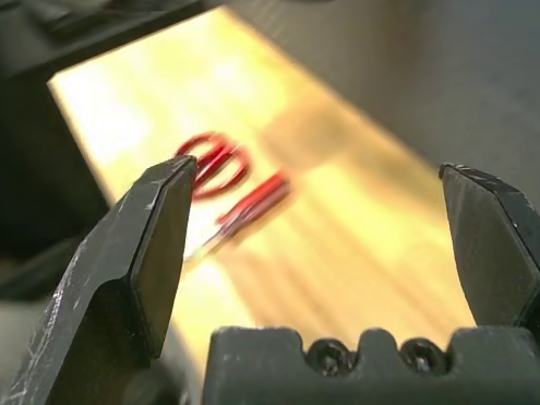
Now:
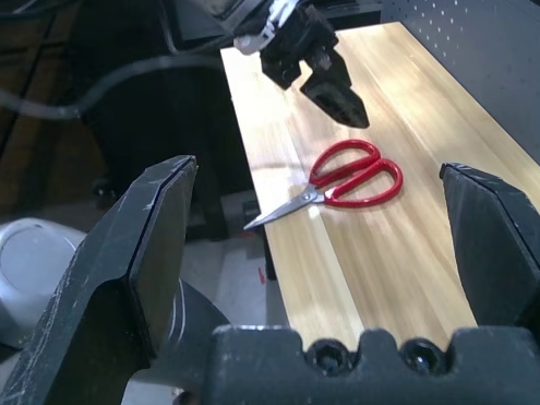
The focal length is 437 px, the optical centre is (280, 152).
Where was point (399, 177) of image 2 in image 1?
[244, 161]
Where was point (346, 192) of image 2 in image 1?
[202, 184]
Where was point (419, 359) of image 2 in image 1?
on the gripper
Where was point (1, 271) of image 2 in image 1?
out of view
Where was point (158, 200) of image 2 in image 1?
on the gripper
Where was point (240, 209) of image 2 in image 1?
hidden
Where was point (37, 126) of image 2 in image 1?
out of view
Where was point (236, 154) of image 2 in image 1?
hidden
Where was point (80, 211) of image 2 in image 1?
out of view
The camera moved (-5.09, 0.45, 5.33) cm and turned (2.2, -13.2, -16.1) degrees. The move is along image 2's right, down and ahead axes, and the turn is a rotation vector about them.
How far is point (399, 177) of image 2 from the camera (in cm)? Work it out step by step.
Same point in image 1: (244, 161)
Lens distortion: small
Without the rotation = (244, 161) rotated by (-2.2, 13.2, 16.1) degrees = (340, 182)
Shift in x = 340 - 399 = -59 px
Pixels from centre = 340 - 280 = 60 px
Depth = (focal length * move right - pixels from centre * move ahead) / shift = (437 * (-5.09) - 60 * 5.33) / (-59) = (-2224.33 - 319.8) / (-59) = -2544.13 / (-59) = 43.1 cm
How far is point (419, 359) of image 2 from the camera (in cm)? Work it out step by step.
Same point in image 1: it moves with the camera, so can't triangulate
Estimated depth ~ 6.2 cm
